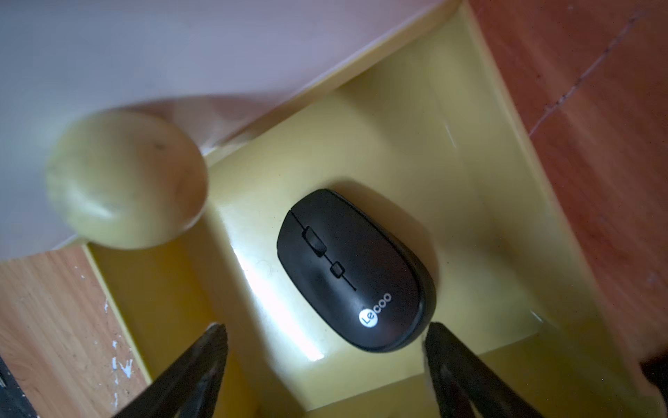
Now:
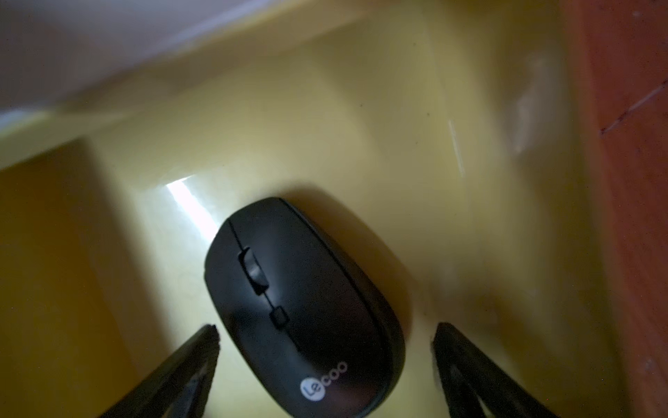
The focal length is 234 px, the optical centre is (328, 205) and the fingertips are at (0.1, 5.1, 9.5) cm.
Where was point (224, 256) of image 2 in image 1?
[291, 236]
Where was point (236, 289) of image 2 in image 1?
[303, 257]
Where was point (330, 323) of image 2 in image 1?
[374, 268]
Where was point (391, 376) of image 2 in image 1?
[425, 301]
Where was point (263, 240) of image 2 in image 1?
[318, 219]
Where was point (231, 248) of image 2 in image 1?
[296, 229]
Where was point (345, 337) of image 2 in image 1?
[386, 276]
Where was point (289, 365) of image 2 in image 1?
[349, 302]
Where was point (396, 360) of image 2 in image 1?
[427, 290]
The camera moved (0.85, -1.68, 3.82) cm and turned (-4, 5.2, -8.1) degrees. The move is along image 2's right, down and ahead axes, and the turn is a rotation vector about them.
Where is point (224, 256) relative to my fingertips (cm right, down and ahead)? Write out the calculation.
In image 1: (291, 236)
Lens distortion: small
With the camera's turn undone = (291, 236) rotated by (4, -5.2, 8.1) degrees = (266, 213)
Shift in y = 213 - 256 = -43 px
Pixels from centre = 213 - 205 = 8 px
Depth = (focal length · move down - pixels from centre · move ahead) / shift = (234 · (-1.68) - 8 · 3.82) / (-43) = (-393.12 - 30.56) / (-43) = -423.68 / (-43) = 9.9 cm
Right of the camera ≈ -4.4 cm
Down from the camera ≈ 2.0 cm
Offset = (right, down, depth) - fingertips = (-4.4, 2.0, 9.9) - (0.1, 5.1, 9.5) = (-4.5, -3.1, 0.4) cm
Would the fingertips close on that exact spot? no
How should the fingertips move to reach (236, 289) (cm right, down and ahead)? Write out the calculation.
In image 1: (303, 257)
Lens distortion: small
With the camera's turn undone = (303, 257) rotated by (4, -5.2, 8.1) degrees = (276, 235)
Shift in y = 235 - 289 = -54 px
Pixels from centre = 235 - 205 = 30 px
Depth = (focal length · move down - pixels from centre · move ahead) / shift = (234 · (-1.68) - 30 · 3.82) / (-54) = (-393.12 - 114.6) / (-54) = -507.72 / (-54) = 9.4 cm
Right of the camera ≈ -3.7 cm
Down from the camera ≈ 3.1 cm
Offset = (right, down, depth) - fingertips = (-3.7, 3.1, 9.4) - (0.1, 5.1, 9.5) = (-3.8, -2.0, -0.1) cm
Would the fingertips close on that exact spot? maybe
